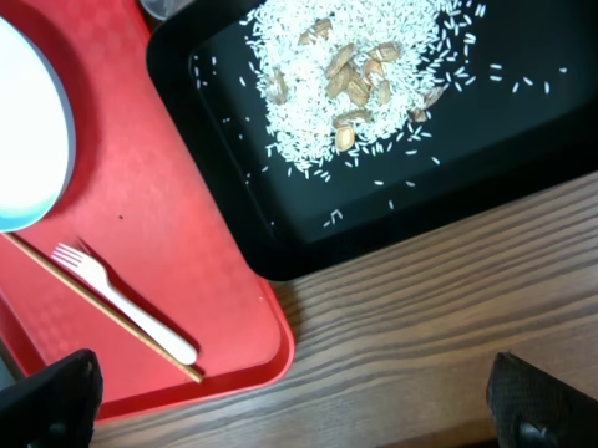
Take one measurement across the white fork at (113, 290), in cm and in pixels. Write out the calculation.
Real size: about 16.1 cm
Edges: (59, 246), (196, 358)
Size in pixels = sqrt((196 - 59)^2 + (358 - 246)^2) = 177 px
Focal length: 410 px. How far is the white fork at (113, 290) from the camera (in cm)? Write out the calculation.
Distance = focal length * real size / size in pixels = 410 * 16.1 / 177 = 37.3 cm
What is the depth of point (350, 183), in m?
0.29
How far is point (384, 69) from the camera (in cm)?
25.8
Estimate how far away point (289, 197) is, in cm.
30.3
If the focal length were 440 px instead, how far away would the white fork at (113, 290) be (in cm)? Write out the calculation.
Distance = focal length * real size / size in pixels = 440 * 16.1 / 177 = 40.0 cm
